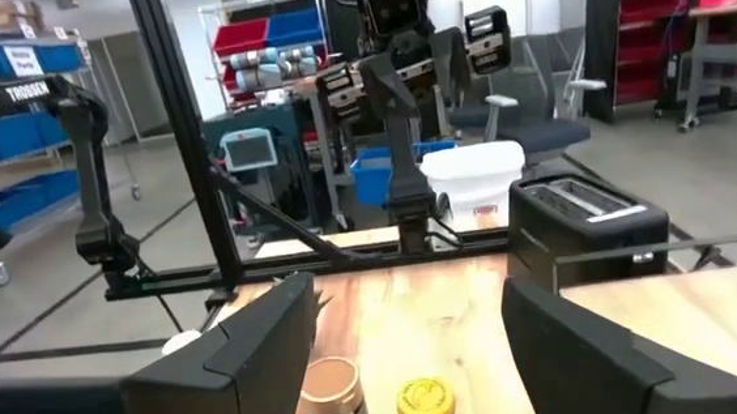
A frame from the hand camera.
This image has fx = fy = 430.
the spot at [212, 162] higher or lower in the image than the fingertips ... higher
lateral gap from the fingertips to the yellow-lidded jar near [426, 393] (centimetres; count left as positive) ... -4
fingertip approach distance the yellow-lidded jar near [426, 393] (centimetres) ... 19
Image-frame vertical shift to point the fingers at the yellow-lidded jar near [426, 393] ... down
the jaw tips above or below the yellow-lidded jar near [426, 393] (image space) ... above
